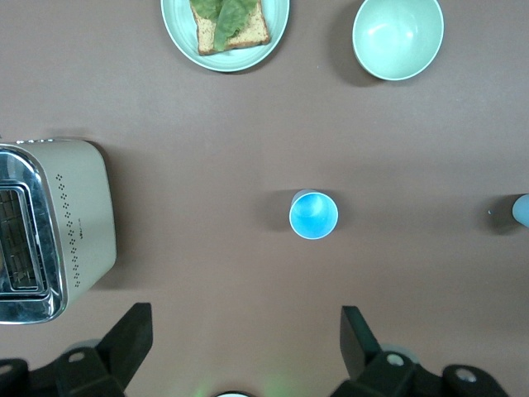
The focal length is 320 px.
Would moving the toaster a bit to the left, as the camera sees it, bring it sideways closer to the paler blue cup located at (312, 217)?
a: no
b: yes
a
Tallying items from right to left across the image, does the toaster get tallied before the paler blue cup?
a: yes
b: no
b
